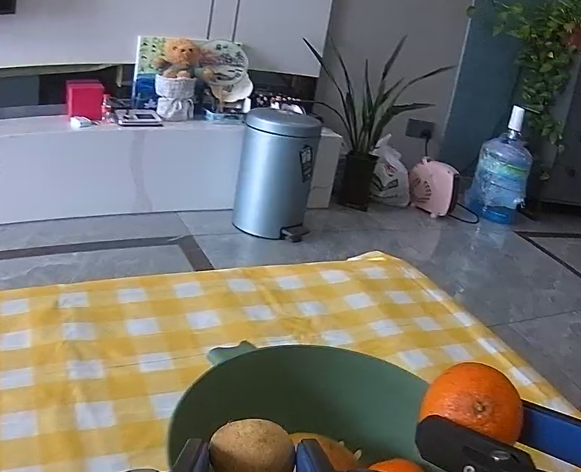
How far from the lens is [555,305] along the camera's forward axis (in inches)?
66.91

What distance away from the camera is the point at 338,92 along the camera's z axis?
7.156 ft

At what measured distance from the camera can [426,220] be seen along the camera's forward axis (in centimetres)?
222.0

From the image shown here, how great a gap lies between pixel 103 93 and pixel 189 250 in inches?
25.65

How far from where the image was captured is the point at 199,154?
5.789 ft

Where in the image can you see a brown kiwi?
(251, 456)

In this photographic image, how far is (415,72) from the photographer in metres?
2.32

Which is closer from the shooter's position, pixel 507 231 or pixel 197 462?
pixel 197 462

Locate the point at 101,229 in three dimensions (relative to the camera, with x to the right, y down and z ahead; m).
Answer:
(-0.607, -0.035, 1.596)

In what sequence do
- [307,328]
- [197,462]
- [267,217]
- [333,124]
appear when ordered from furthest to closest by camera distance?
[333,124] > [267,217] > [307,328] > [197,462]

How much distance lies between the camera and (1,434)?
31.9 cm

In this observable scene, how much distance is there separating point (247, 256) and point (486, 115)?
1.73 metres

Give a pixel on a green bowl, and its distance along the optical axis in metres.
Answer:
[290,384], 0.355 metres

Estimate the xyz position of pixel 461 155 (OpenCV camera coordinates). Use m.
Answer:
(0.911, -0.452, 2.638)

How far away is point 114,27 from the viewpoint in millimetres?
1679

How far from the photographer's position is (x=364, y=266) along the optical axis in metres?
0.68

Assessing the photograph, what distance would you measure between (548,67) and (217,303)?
2.53m

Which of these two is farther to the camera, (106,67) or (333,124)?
(333,124)

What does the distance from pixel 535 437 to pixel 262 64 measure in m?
1.98

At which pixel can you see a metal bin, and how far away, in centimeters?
[277,172], 164.5 centimeters
